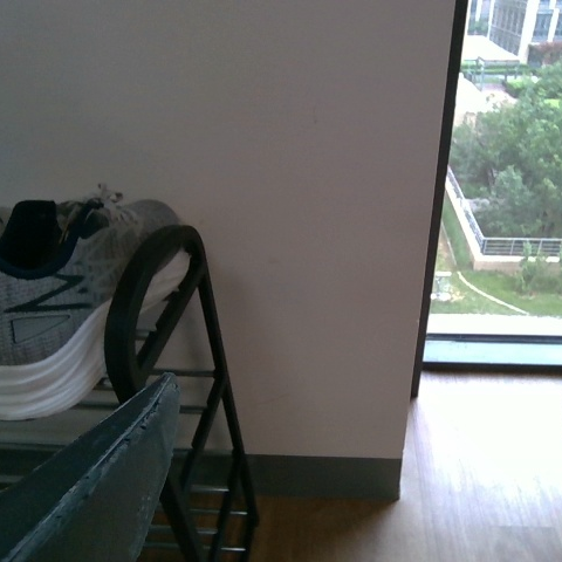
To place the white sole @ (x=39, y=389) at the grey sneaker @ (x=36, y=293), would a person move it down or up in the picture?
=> up
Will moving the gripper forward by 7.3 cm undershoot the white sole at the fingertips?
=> yes
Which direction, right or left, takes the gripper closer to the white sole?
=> left
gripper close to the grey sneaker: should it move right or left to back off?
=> right
